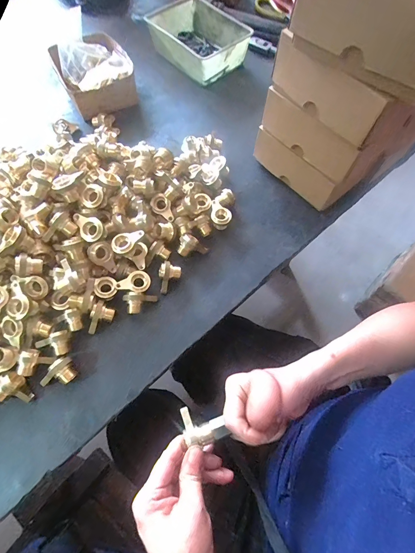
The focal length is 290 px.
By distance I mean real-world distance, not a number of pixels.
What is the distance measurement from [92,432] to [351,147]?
477 millimetres

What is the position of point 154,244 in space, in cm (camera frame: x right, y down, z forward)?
(-7.7, -4.6, 43.0)

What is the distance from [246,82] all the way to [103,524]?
104.6cm

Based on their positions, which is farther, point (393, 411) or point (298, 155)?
point (298, 155)

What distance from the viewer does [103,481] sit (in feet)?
2.375

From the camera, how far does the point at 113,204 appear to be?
0.419 metres

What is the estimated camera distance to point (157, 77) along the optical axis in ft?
2.501

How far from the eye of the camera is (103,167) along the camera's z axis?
44.0 cm

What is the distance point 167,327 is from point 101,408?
5.10 inches

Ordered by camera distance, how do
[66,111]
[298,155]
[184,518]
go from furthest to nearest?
[66,111] → [298,155] → [184,518]

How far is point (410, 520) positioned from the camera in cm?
18.8

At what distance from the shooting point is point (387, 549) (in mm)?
200

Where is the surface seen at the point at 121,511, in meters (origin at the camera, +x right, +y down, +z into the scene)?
(-0.206, 0.561, 0.699)

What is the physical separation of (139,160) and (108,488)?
29.90 inches

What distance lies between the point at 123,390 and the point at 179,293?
15.0 centimetres

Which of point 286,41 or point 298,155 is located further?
point 298,155

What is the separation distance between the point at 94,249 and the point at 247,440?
0.288m

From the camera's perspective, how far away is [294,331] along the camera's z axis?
108.0 centimetres

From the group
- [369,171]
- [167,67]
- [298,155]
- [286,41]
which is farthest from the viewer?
[167,67]

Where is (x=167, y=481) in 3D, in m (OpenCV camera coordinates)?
(-0.037, 0.189, 0.270)

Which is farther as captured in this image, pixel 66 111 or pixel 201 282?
pixel 66 111

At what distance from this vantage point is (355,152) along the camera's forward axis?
0.375 meters

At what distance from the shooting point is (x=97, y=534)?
0.663 m
